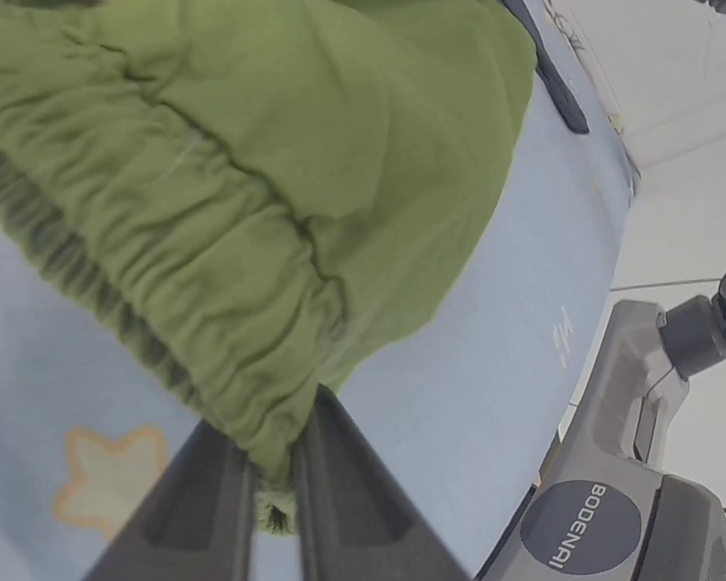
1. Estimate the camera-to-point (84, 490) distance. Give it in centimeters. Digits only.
8.3
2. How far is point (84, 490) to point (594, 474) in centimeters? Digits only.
31.7
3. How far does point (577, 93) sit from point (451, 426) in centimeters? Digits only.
67.2
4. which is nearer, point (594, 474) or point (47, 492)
point (47, 492)
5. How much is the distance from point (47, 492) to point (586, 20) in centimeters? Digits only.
105.6
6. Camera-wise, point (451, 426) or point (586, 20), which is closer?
point (451, 426)
